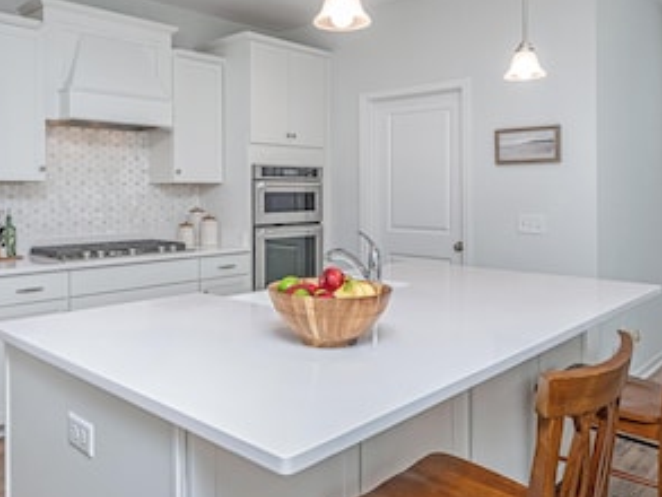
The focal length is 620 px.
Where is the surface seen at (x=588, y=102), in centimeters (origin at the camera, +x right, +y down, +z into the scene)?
(146, -85, 370)

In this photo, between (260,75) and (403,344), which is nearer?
(403,344)

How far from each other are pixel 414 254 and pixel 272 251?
103 cm

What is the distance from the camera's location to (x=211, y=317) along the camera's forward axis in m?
1.91

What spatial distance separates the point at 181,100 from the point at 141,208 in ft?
2.75

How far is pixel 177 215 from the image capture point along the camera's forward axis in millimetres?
4588

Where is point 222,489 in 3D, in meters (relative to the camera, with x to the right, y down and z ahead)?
(-0.23, 0.48, 1.26)

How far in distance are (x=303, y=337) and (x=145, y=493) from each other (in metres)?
0.52

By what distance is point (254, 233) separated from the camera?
439 cm

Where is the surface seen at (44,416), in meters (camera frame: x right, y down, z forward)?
(-0.77, 0.44, 1.59)

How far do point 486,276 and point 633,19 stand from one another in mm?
2508

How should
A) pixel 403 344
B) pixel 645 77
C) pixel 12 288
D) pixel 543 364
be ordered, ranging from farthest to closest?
1. pixel 645 77
2. pixel 12 288
3. pixel 543 364
4. pixel 403 344

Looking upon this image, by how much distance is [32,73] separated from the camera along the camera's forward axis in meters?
3.34

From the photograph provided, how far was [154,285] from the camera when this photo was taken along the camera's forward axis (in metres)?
3.76

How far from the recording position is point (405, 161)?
180 inches

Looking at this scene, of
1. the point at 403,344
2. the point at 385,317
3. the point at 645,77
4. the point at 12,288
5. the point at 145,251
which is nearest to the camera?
the point at 403,344

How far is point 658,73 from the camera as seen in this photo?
4.79m

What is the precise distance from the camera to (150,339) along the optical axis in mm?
1588

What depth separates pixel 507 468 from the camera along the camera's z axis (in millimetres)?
2245

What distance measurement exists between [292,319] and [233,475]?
0.42m

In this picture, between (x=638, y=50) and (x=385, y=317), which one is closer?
(x=385, y=317)

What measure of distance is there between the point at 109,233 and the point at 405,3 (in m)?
2.66

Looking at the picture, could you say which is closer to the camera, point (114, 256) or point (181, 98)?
point (114, 256)
